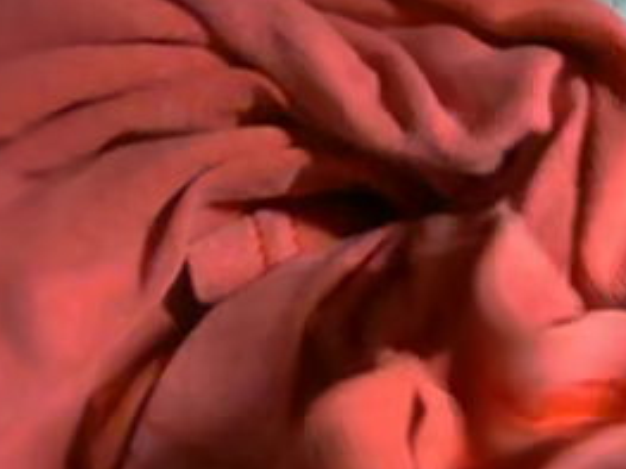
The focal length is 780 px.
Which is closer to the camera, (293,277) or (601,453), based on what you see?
(601,453)

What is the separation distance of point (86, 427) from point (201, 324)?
0.091 feet

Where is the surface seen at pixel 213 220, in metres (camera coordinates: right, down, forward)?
(-0.016, -0.002, 0.133)

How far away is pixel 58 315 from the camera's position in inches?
4.99

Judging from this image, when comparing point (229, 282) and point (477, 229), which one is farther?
point (229, 282)

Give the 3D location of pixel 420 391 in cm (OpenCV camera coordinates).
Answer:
(1.3, 1.9, 9.4)

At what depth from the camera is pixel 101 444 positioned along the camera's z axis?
5.19 inches

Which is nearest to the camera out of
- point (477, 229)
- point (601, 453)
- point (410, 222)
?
point (601, 453)

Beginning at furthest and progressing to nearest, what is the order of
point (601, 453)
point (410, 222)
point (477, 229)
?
point (410, 222)
point (477, 229)
point (601, 453)

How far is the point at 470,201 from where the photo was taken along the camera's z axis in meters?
0.12

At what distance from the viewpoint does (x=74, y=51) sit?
0.12 metres

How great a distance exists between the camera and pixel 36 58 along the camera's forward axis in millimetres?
123

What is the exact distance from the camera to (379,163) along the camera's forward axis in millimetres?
122

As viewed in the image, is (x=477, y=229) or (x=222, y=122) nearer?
(x=477, y=229)

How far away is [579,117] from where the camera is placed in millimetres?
105

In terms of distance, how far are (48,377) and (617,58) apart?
0.327ft

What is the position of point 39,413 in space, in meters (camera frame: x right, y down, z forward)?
(-0.042, 0.028, 0.132)

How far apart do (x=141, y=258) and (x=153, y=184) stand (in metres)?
0.01

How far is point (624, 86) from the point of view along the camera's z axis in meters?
0.10

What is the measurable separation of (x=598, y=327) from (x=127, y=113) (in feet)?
0.26

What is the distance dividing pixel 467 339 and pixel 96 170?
0.07 meters

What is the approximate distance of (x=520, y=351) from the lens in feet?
0.30

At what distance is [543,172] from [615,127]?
12mm
